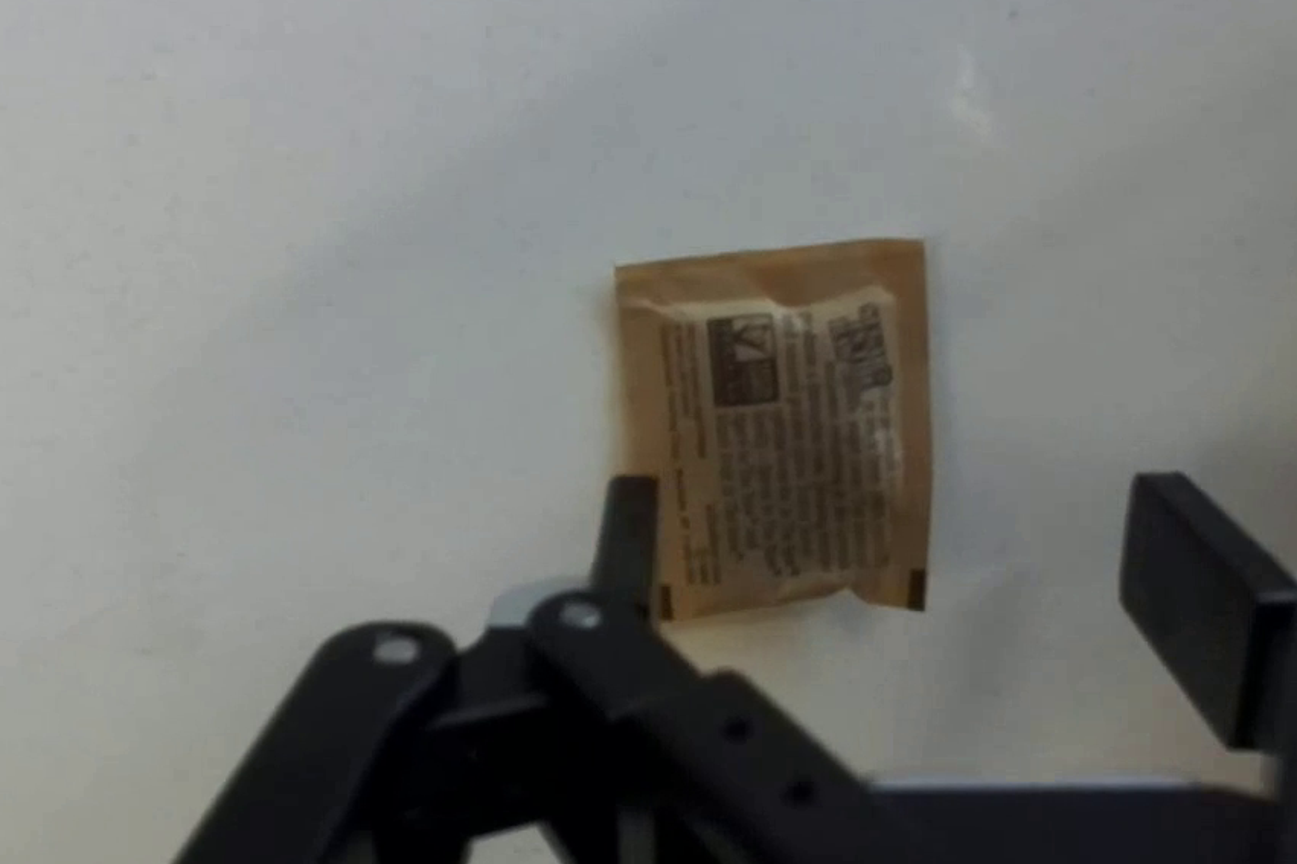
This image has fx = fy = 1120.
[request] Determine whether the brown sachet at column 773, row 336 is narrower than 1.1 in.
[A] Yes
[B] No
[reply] B
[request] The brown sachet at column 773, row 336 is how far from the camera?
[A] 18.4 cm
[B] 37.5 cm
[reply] A
